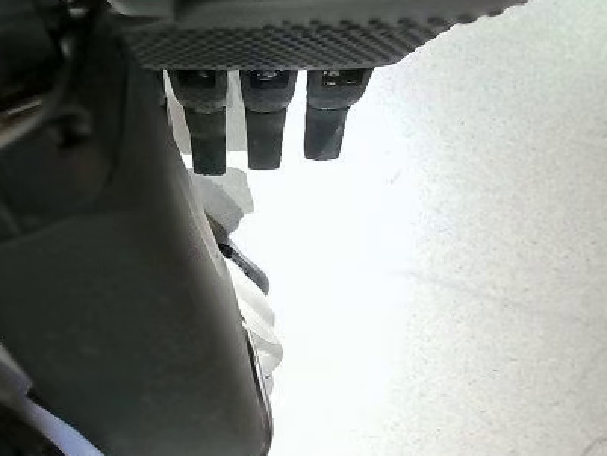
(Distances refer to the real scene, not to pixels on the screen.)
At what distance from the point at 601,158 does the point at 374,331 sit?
353 millimetres

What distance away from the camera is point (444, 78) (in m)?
0.634

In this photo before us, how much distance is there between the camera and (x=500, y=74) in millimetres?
635

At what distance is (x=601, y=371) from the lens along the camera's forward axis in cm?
64.0

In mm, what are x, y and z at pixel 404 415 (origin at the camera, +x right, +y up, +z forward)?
(136, -257, 638)

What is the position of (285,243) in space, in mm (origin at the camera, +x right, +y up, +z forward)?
(-26, -21, 632)

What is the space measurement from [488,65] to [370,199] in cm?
22.0

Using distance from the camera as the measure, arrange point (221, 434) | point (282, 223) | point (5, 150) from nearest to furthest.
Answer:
point (5, 150)
point (221, 434)
point (282, 223)

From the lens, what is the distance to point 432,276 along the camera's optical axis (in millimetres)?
636

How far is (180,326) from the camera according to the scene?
0.211 feet

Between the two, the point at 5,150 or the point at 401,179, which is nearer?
the point at 5,150

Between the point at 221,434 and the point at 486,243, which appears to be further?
the point at 486,243

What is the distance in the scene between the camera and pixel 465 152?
2.088ft

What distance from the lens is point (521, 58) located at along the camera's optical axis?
0.636 m

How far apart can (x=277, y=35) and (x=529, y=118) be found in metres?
0.648

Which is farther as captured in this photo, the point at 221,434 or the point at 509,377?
the point at 509,377

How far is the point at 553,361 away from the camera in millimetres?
640

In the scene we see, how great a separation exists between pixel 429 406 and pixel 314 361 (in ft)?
0.534

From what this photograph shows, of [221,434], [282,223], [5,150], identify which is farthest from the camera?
[282,223]

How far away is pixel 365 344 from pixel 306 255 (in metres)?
0.146

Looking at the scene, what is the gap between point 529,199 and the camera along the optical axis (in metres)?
0.636

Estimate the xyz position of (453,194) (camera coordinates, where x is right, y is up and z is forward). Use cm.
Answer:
(19.2, 4.2, 63.7)

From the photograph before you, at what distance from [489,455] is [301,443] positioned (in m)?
0.248
